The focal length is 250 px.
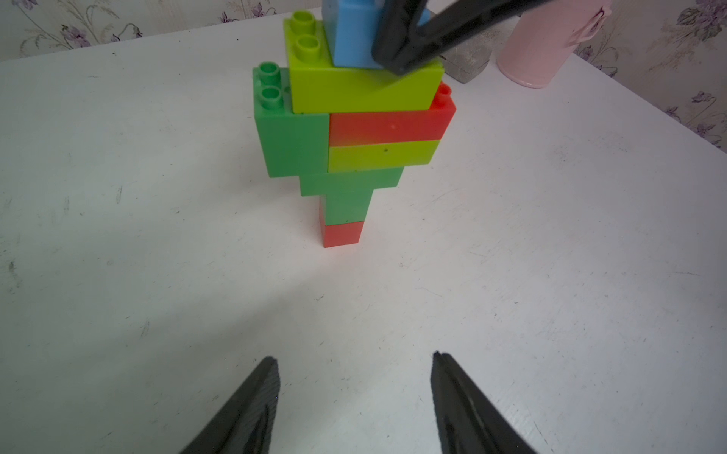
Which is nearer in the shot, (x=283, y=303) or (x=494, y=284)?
(x=283, y=303)

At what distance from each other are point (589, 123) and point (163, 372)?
0.57 metres

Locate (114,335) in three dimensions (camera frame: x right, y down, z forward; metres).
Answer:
(-0.168, 0.072, 0.175)

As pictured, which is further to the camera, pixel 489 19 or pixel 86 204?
pixel 86 204

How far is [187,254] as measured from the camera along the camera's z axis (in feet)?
0.68

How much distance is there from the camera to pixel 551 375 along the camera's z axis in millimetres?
204

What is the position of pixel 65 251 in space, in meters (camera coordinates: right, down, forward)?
(-0.226, 0.020, 0.195)

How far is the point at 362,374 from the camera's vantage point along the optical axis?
18.5cm

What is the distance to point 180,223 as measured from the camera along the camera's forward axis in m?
0.22

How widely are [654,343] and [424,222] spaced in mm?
228

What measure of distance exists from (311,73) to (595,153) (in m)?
0.43

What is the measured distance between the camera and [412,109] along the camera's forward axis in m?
0.11

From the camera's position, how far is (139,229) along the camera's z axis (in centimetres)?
21.1

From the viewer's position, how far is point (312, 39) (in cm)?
8.6

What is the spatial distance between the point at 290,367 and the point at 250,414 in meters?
0.12

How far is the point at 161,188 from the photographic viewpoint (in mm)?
231
